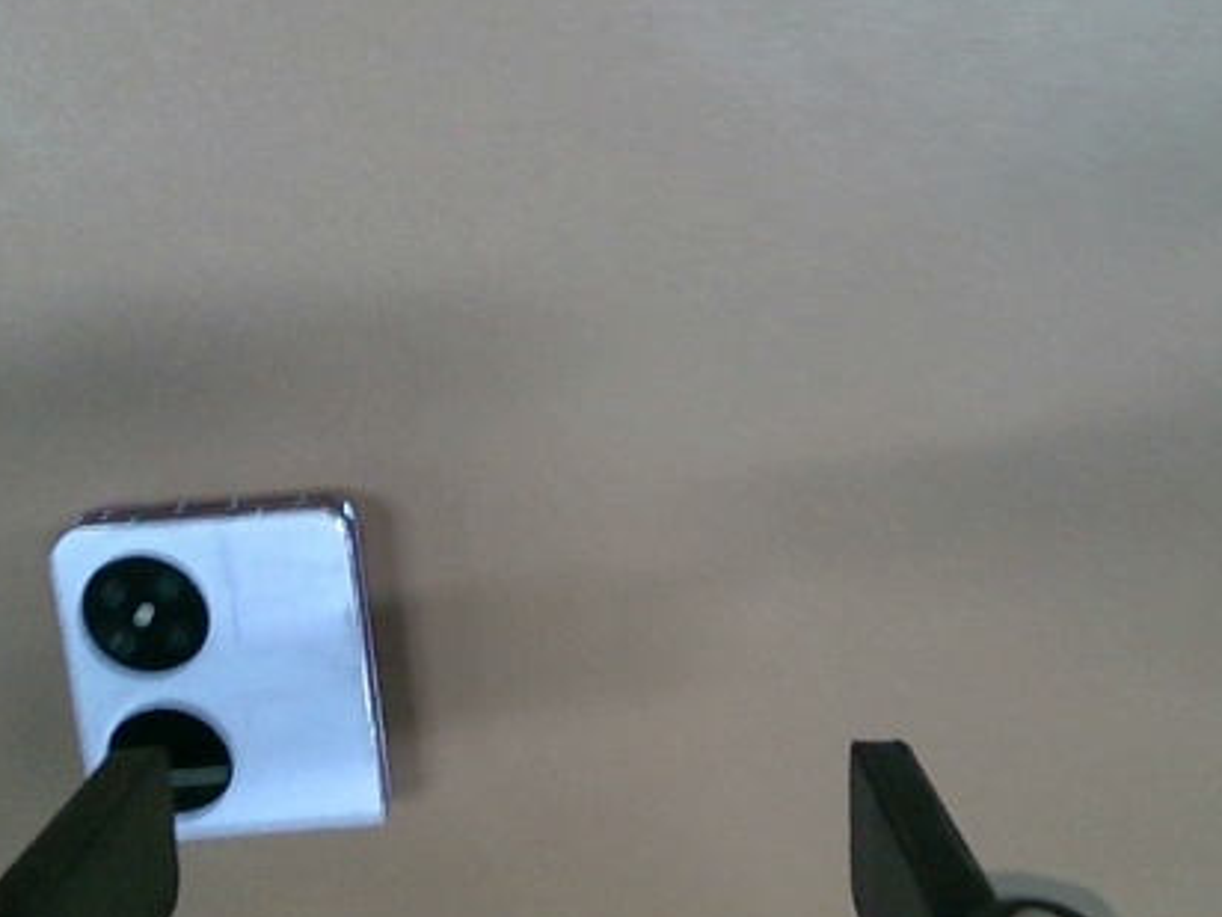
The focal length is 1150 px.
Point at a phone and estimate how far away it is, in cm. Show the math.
Location: (220, 663)
Edges: (204, 507), (237, 834)
Size in pixels = sqrt((237 - 204)**2 + (834 - 507)**2) = 329 px
Real size ~ 8.4 cm
Depth = focal length * real size / size in pixels = 1150 * 8.4 / 329 = 29.4 cm
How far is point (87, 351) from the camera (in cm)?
28.0
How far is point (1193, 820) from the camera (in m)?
0.304
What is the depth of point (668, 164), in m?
0.272
